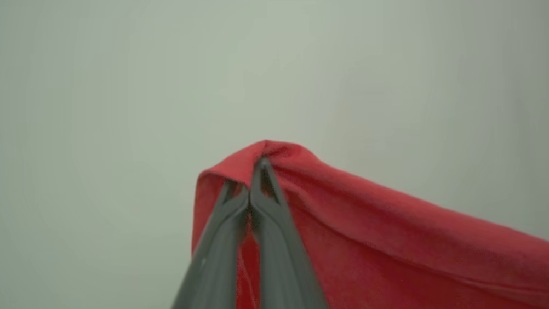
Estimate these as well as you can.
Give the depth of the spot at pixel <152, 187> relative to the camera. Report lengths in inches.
About 16.8 in

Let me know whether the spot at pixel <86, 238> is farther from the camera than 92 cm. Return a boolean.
False

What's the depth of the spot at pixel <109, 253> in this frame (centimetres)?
About 40.2 cm

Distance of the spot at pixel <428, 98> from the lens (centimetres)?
About 73.6 cm

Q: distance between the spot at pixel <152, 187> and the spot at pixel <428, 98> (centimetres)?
About 70.8 cm

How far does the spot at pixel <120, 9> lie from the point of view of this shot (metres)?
About 0.403 m

